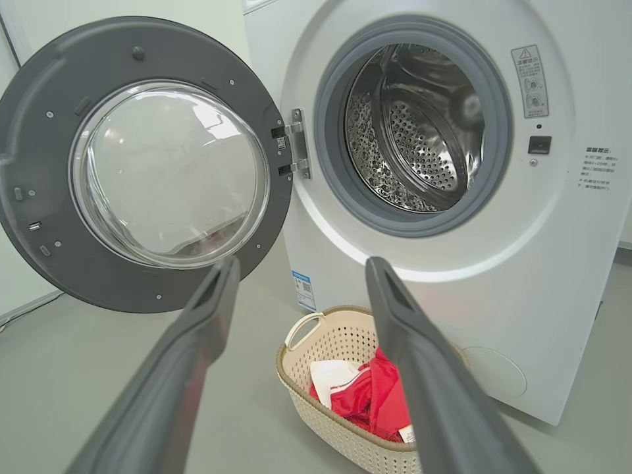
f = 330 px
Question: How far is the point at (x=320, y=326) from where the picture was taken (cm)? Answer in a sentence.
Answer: The point at (x=320, y=326) lies at roughly 66.2 centimetres from the camera.

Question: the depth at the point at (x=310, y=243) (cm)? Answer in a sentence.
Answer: The z-distance from the camera to the point at (x=310, y=243) is 74.8 centimetres.

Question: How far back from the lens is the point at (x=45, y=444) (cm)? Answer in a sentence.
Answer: In this image, the depth of the point at (x=45, y=444) is roughly 58.1 centimetres.

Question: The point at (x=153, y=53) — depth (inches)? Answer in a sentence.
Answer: From the viewpoint of this photo, the point at (x=153, y=53) is 17.4 inches away.

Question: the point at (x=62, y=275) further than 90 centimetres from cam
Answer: no

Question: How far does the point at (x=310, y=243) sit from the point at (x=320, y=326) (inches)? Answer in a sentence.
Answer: As the crow flies, the point at (x=320, y=326) to the point at (x=310, y=243) is 7.6 inches.

